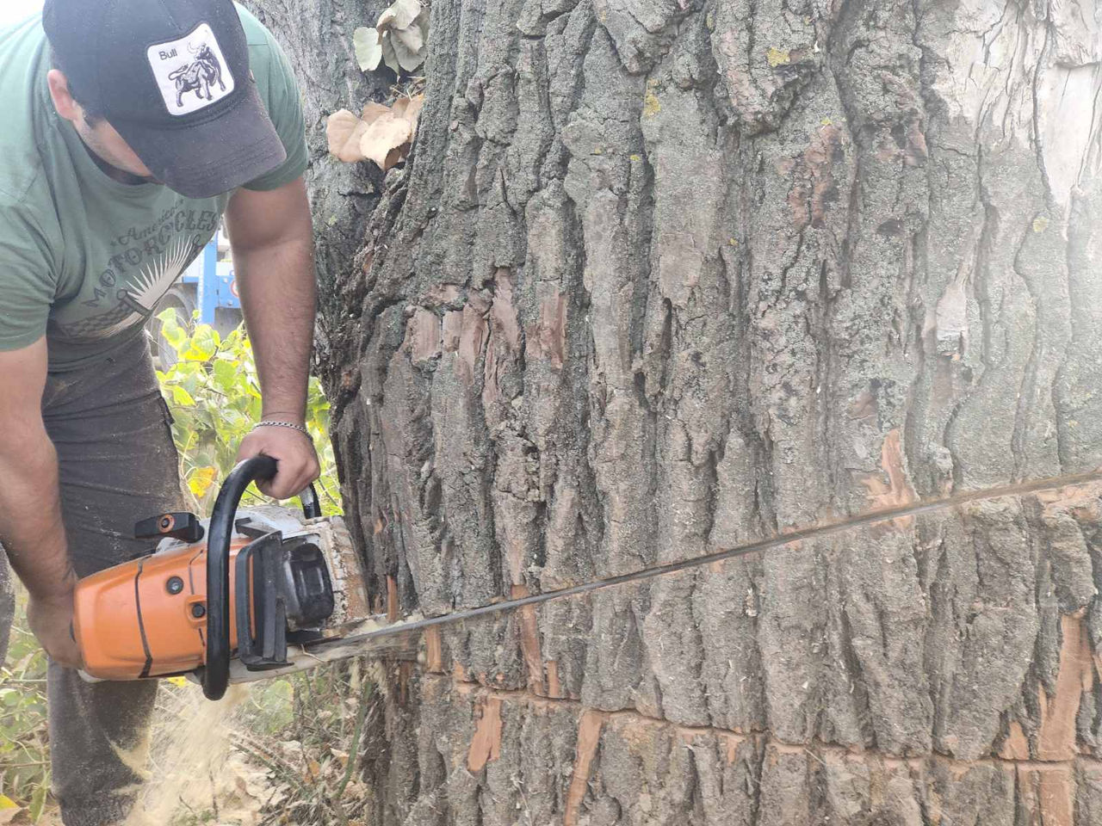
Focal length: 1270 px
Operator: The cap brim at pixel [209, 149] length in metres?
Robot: 0.18
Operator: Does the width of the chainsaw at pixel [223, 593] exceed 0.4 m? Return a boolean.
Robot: false
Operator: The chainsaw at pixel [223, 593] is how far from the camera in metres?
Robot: 1.63
